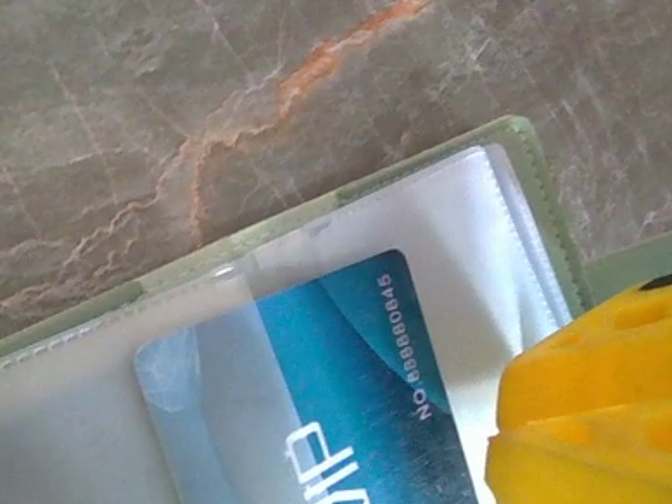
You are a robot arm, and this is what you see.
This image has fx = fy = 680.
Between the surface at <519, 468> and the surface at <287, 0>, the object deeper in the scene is the surface at <287, 0>.
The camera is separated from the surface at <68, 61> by four inches.
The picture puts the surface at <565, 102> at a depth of seven inches.
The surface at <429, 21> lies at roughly six inches from the camera.
